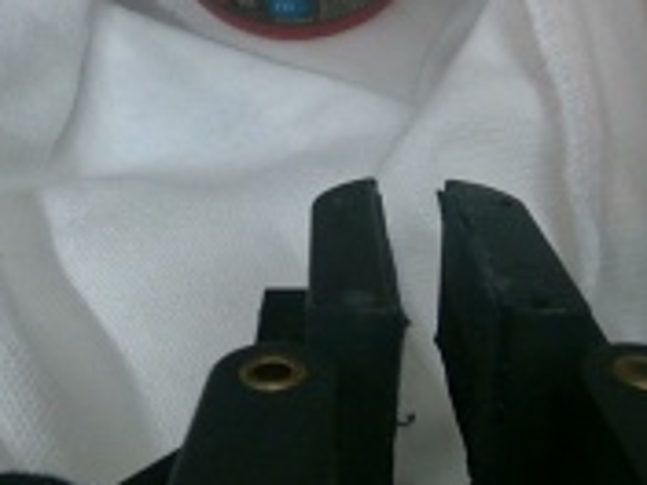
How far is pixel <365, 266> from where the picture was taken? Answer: 3.3 inches
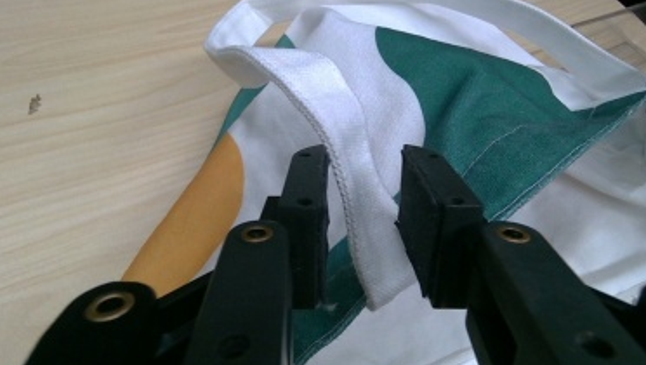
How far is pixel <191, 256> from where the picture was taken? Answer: 8.0 inches
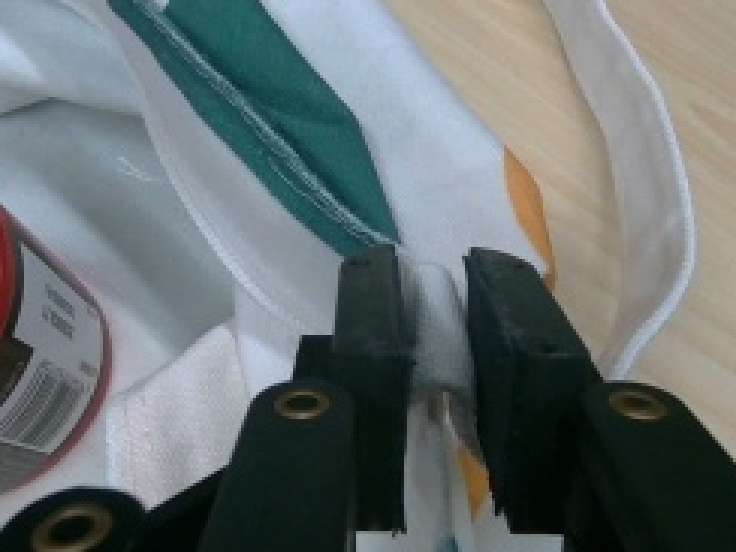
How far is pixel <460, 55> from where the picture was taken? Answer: 8.6 inches
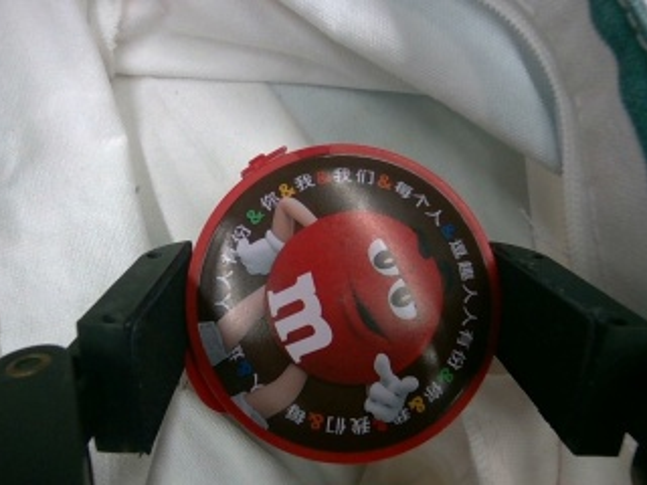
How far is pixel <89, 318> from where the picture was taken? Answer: 2.4 inches
